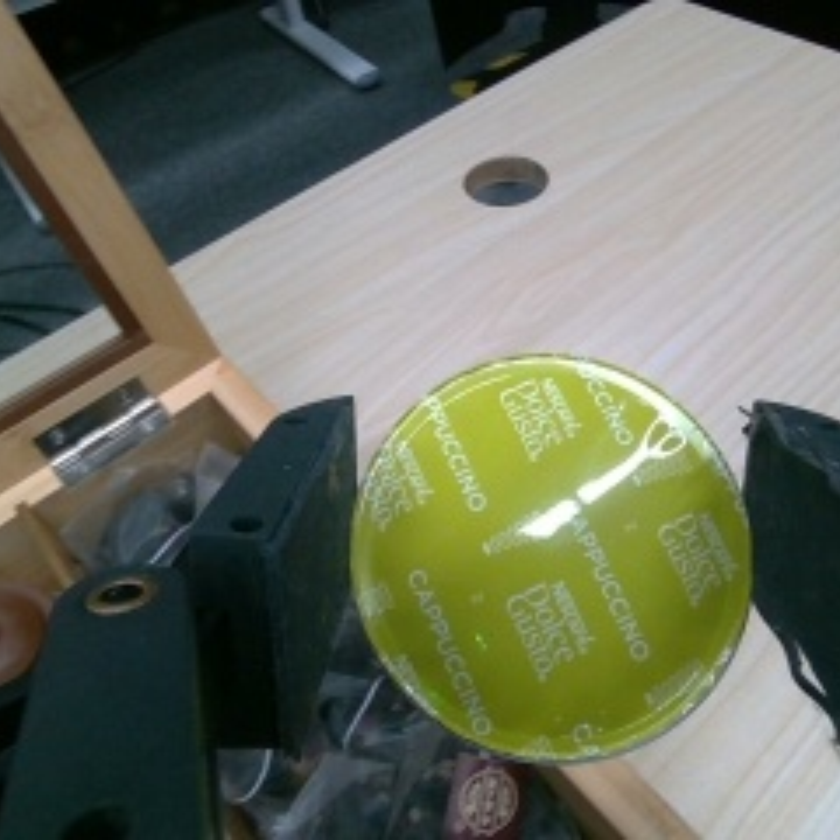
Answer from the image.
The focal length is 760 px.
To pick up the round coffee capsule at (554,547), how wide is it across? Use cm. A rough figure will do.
5 centimeters

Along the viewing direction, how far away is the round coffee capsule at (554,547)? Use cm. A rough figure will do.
9 centimeters

